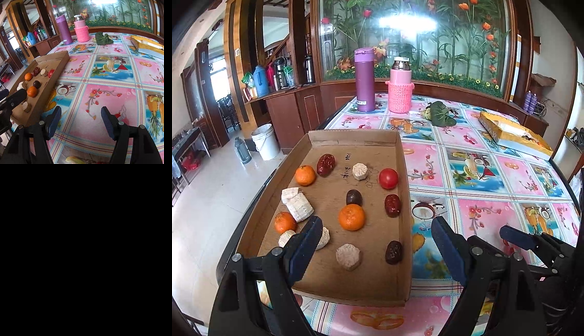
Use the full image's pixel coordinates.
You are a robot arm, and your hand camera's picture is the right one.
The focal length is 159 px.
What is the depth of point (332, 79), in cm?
124.2
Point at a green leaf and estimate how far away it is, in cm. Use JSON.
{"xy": [441, 116], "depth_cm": 42.0}
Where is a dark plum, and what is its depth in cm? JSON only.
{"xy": [354, 197], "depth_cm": 20.7}
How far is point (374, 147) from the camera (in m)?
0.34
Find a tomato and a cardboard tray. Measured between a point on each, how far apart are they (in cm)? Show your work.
Tomato: at (388, 178), depth: about 23.4 cm
Cardboard tray: at (403, 165), depth: about 24.2 cm
Gap in the image plane: about 3.0 cm
Depth gap = 24.2 - 23.4 = 0.8 cm
Straight-line distance = sqrt(gap in the image plane^2 + depth gap^2) = sqrt(3.0^2 + 0.8^2) = 3.1 cm
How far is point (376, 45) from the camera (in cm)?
101.7
